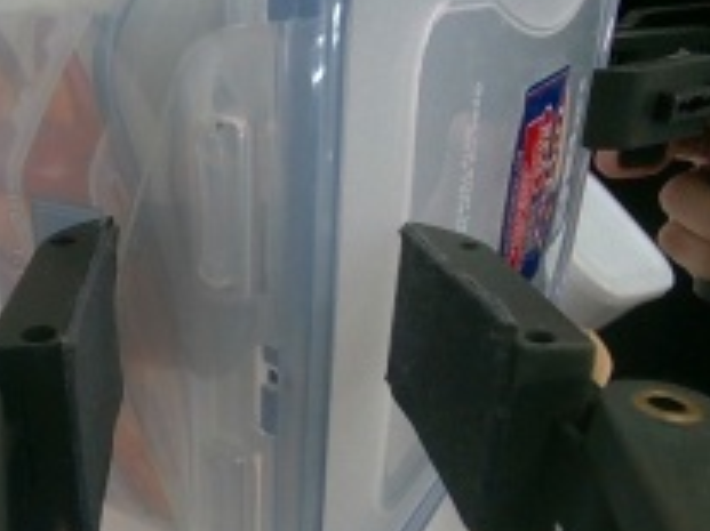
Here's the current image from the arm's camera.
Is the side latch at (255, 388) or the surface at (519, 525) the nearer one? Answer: The surface at (519, 525)
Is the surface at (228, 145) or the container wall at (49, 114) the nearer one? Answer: The surface at (228, 145)
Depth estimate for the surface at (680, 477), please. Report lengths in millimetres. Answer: 70mm
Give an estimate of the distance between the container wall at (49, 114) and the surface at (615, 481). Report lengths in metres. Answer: 0.109m
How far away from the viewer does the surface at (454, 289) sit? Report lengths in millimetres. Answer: 99mm
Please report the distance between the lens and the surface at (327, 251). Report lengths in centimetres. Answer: 11.1cm
